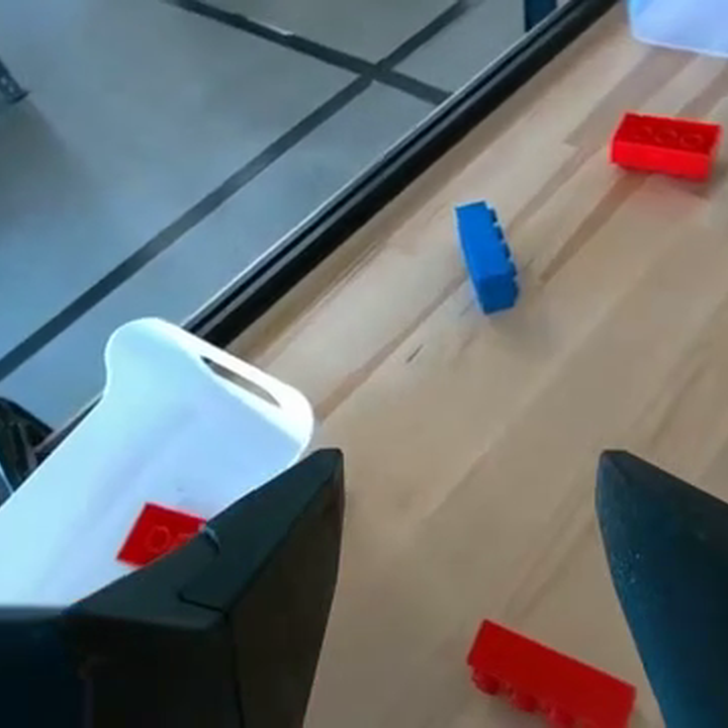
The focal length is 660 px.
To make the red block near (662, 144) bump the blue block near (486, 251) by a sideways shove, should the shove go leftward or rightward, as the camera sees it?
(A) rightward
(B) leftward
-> (B) leftward
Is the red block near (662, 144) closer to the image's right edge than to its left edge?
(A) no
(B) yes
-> (B) yes
